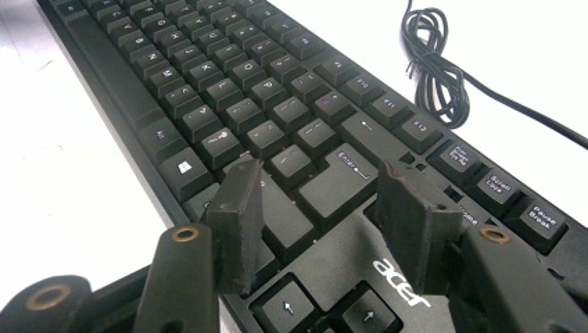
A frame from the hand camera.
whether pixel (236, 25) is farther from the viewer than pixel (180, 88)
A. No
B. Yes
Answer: B
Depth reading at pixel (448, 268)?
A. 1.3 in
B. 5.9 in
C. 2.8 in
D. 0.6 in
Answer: C
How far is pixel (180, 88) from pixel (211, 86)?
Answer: 0.6 in
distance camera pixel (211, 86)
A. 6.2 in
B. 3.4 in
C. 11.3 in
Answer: A
